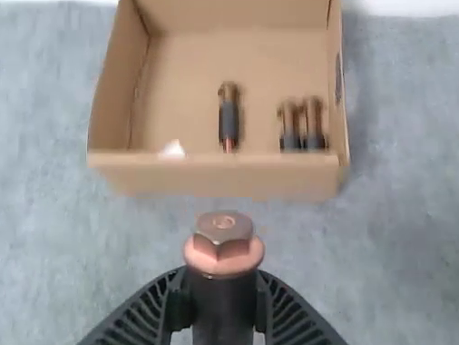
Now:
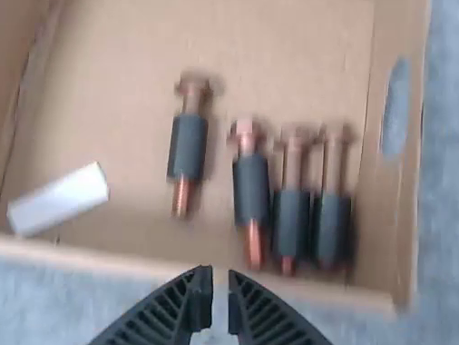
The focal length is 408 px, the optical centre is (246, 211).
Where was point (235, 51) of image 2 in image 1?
[246, 71]
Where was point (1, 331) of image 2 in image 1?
[134, 238]
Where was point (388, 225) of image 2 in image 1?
[340, 131]
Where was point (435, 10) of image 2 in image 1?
[363, 29]
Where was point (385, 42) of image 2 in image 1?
[330, 48]
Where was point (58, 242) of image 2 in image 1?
[160, 187]
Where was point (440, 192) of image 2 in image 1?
[380, 127]
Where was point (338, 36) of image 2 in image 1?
[306, 53]
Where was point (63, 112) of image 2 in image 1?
[153, 119]
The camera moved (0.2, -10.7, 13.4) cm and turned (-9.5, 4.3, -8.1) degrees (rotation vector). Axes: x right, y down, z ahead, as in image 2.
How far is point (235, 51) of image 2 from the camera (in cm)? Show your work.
Same point in image 1: (246, 71)
Lens distortion: small
Corrected for the turn = (246, 71) rotated by (9.5, -4.3, 8.1) degrees = (241, -11)
Shift in y = -11 - 51 = -62 px
Pixels from centre = -11 - 211 = -222 px
Depth = (focal length · move down - pixels from centre · move ahead) / shift = (408 · (-10.7) - (-222) · 13.4) / (-62) = (-4365.6 - (-2974.8)) / (-62) = -1390.8 / (-62) = 22.4 cm
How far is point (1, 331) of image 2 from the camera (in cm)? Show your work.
Same point in image 1: (134, 238)
Lens distortion: small
Corrected for the turn = (134, 238) rotated by (9.5, -4.3, 8.1) degrees = (102, 151)
Shift in y = 151 - 331 = -180 px
Pixels from centre = 151 - 211 = -60 px
Depth = (focal length · move down - pixels from centre · move ahead) / shift = (408 · (-10.7) - (-60) · 13.4) / (-180) = (-4365.6 - (-804)) / (-180) = -3561.6 / (-180) = 19.8 cm
